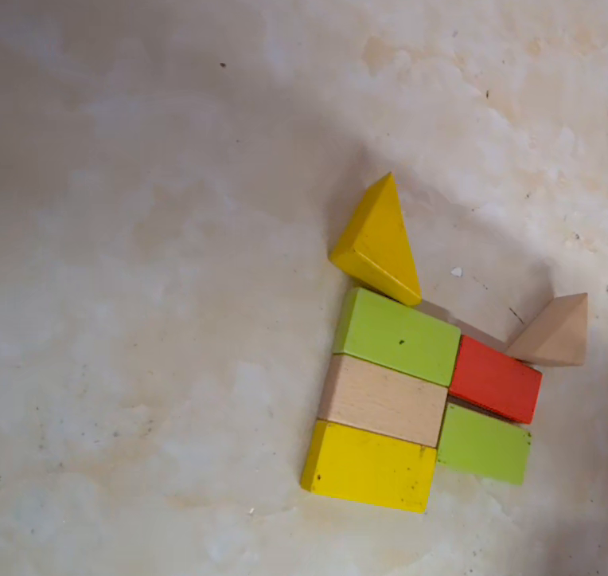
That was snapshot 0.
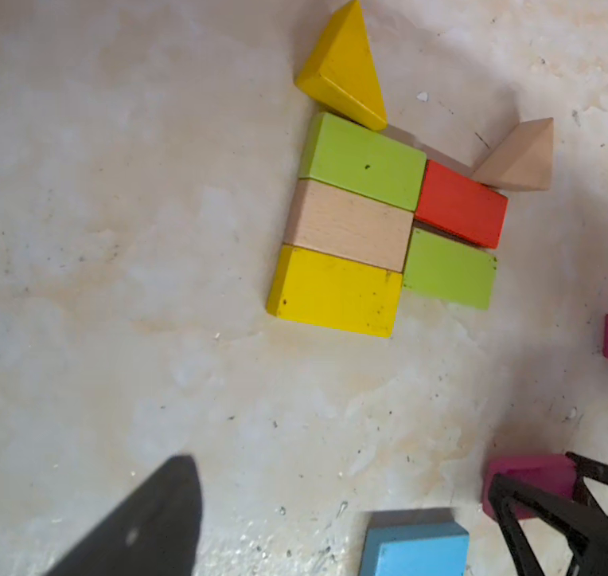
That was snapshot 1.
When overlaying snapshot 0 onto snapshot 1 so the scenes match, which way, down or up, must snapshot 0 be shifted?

up

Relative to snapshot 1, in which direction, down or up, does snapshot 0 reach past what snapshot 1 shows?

up

